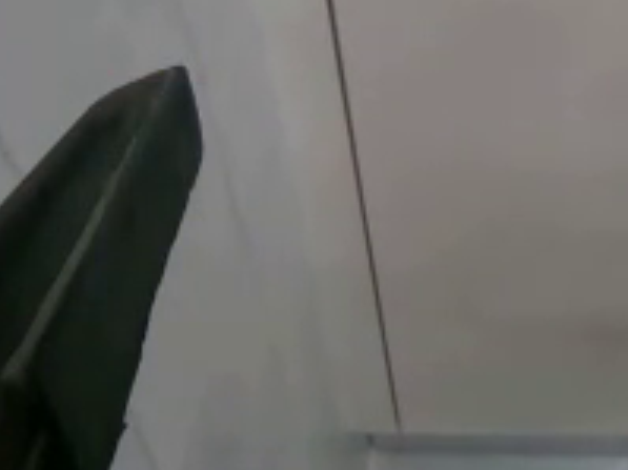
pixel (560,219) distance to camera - 20.5 inches
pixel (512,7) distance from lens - 16.9 inches
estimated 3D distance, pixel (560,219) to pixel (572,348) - 4.5 inches
